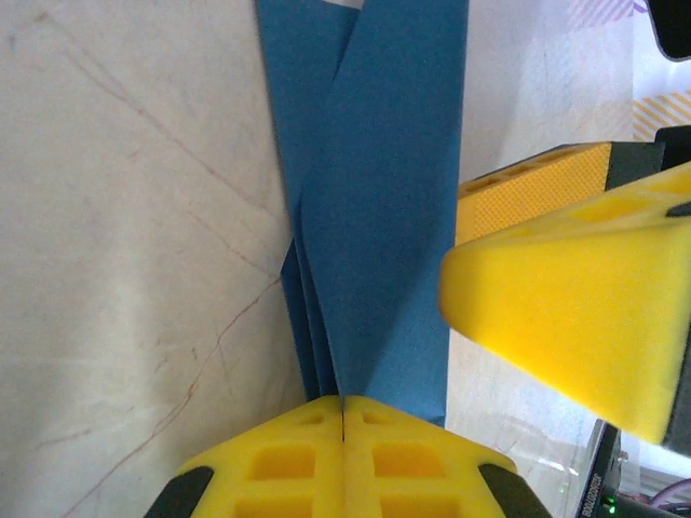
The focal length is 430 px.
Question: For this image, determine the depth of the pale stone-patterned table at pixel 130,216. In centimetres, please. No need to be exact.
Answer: Around 6 centimetres.

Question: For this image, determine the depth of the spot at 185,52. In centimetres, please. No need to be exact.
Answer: Around 7 centimetres.

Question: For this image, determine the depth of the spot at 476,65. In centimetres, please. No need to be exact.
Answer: Around 15 centimetres.

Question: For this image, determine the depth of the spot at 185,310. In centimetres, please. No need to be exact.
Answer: Around 7 centimetres.

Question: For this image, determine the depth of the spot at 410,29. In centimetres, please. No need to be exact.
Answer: Around 10 centimetres.

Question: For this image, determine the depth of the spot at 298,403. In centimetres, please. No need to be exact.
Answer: Around 9 centimetres.

